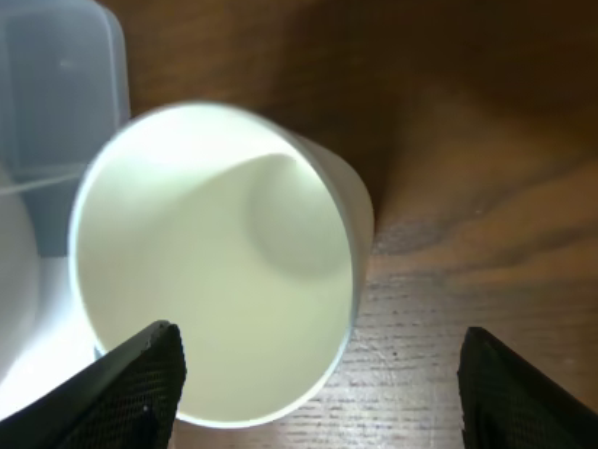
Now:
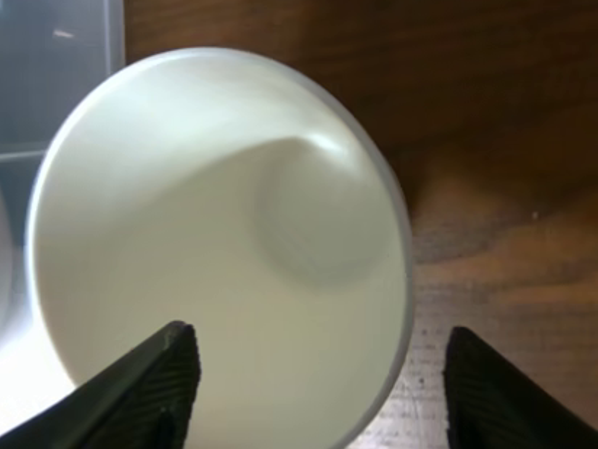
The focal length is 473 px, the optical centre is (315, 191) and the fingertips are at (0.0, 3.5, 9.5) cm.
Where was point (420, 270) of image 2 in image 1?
[389, 261]
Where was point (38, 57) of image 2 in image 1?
[53, 92]
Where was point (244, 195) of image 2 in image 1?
[237, 204]
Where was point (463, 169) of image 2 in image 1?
[418, 176]
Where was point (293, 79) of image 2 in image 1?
[267, 123]
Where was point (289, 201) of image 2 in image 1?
[275, 207]
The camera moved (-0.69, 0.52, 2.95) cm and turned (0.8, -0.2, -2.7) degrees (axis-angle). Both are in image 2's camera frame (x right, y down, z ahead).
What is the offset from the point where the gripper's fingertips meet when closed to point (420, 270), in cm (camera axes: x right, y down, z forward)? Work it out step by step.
In image 1: (389, 261)
Lens distortion: small
Without the rotation = (389, 261) rotated by (-0.8, 0.2, 2.7) degrees = (387, 271)
Parallax in x = 387 - 420 = -33 px
Pixels from centre = 387 - 315 = 72 px
Depth = (focal length * move right - pixels from centre * move ahead) / parallax = (473 * (-0.69) - 72 * 2.95) / (-33) = (-326.37 - 212.4) / (-33) = -538.77 / (-33) = 16.3 cm
Right of the camera = (x - centre x) * depth / focal length = (420 - 315) * 16.3 / 473 = 3.6 cm
Down from the camera = (y - centre y) * depth / focal length = (270 - 191) * 16.3 / 473 = 2.7 cm
Offset = (right, down, depth) - fingertips = (3.6, 2.7, 16.3) - (0.0, 3.5, 9.5) = (3.6, -0.8, 6.8) cm
Between the fingers? no
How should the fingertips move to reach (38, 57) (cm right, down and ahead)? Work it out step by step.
In image 1: (53, 92)
Lens distortion: small
Without the rotation = (53, 92) rotated by (-0.8, 0.2, 2.7) degrees = (61, 87)
Parallax in y = 87 - 57 = 30 px
Pixels from centre = 87 - 191 = -104 px
Depth = (focal length * move down - pixels from centre * move ahead) / parallax = (473 * 0.52 - (-104) * 2.95) / 30 = (245.96 - (-306.8)) / 30 = 552.76 / 30 = 18.4 cm
Right of the camera ~ -10.9 cm
Down from the camera ~ -5.3 cm
Offset = (right, down, depth) - fingertips = (-10.9, -5.3, 18.4) - (0.0, 3.5, 9.5) = (-10.9, -8.8, 8.9) cm
Between the fingers? no
